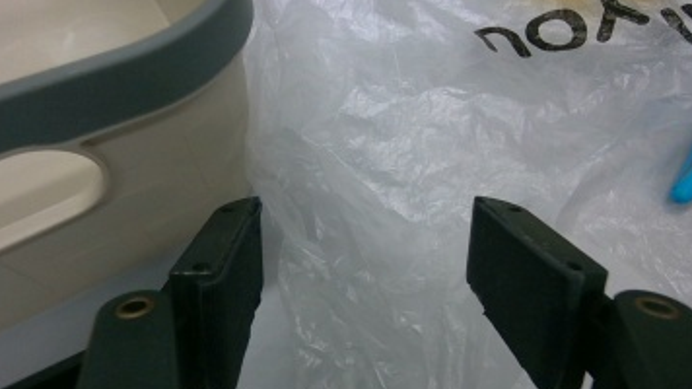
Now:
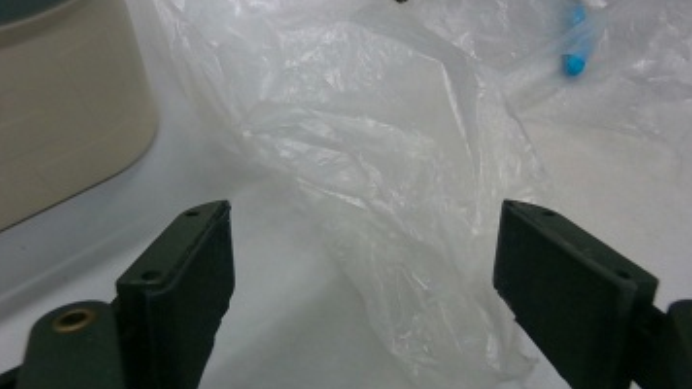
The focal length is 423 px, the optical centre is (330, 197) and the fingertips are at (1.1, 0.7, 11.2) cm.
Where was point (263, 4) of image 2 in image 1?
[363, 31]
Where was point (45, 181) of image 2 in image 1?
[152, 239]
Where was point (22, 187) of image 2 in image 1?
[132, 242]
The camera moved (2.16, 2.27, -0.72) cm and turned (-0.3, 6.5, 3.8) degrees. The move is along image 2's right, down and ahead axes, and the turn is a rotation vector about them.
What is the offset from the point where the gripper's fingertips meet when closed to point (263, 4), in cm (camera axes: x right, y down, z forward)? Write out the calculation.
In image 1: (363, 31)
Lens distortion: small
Without the rotation = (363, 31) rotated by (0.3, -6.5, -3.8) degrees = (304, 28)
Disparity in x = 304 - 263 = 41 px
Pixels from centre = 304 - 330 = -26 px
Depth = (focal length * move right - pixels from centre * move ahead) / disparity = (423 * 2.16 - (-26) * (-0.72)) / 41 = (913.68 - 18.72) / 41 = 894.96 / 41 = 21.8 cm
Right of the camera = (x - centre x) * depth / focal length = (263 - 330) * 21.8 / 423 = -3.5 cm
Down from the camera = (y - centre y) * depth / focal length = (4 - 197) * 21.8 / 423 = -9.9 cm
Offset = (right, down, depth) - fingertips = (-3.5, -9.9, 21.8) - (1.1, 0.7, 11.2) = (-4.6, -10.6, 10.6) cm
Is that point where the fingertips would close? no
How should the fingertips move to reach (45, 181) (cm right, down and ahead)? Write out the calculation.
In image 1: (152, 239)
Lens distortion: small
Without the rotation = (152, 239) rotated by (0.3, -6.5, -3.8) degrees = (96, 253)
Disparity in y = 253 - 181 = 72 px
Pixels from centre = 253 - 197 = 56 px
Depth = (focal length * move down - pixels from centre * move ahead) / disparity = (423 * 2.27 - 56 * (-0.72)) / 72 = (960.21 - (-40.32)) / 72 = 1000.53 / 72 = 13.9 cm
Right of the camera = (x - centre x) * depth / focal length = (45 - 330) * 13.9 / 423 = -9.4 cm
Down from the camera = (y - centre y) * depth / focal length = (181 - 197) * 13.9 / 423 = -0.5 cm
Offset = (right, down, depth) - fingertips = (-9.4, -0.5, 13.9) - (1.1, 0.7, 11.2) = (-10.5, -1.2, 2.7) cm
Is that point where the fingertips would close? no
